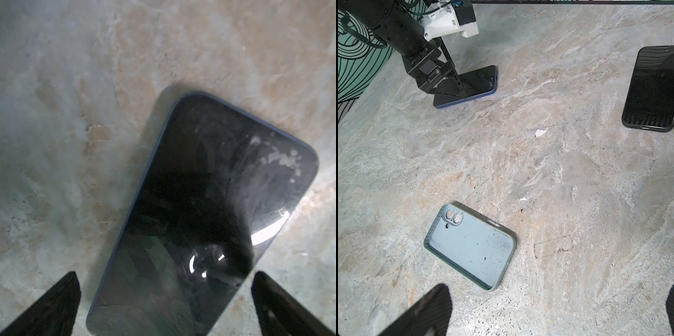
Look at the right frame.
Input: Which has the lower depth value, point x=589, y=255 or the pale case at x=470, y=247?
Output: point x=589, y=255
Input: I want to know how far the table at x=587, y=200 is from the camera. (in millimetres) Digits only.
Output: 292
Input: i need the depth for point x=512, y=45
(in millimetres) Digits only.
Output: 507
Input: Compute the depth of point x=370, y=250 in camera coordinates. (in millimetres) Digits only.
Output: 448
